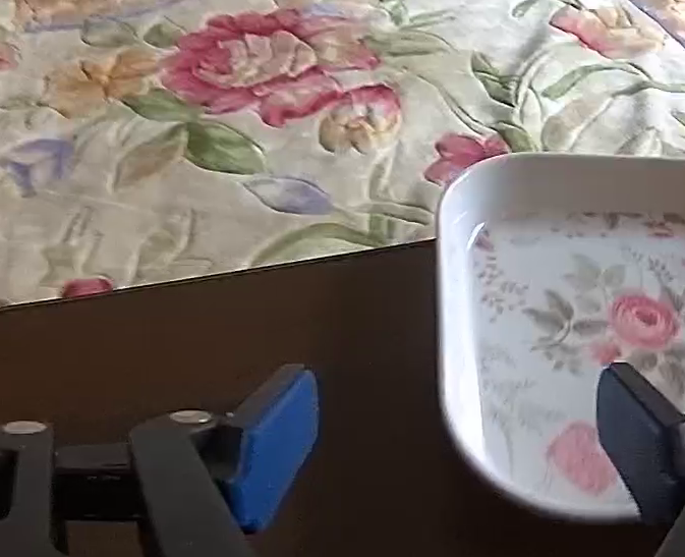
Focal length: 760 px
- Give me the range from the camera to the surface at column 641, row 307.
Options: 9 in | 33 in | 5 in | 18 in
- 9 in
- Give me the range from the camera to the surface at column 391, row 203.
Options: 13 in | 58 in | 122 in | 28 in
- 28 in
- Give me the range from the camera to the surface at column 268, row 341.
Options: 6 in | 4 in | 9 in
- 9 in
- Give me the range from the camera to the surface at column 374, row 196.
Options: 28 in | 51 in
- 28 in
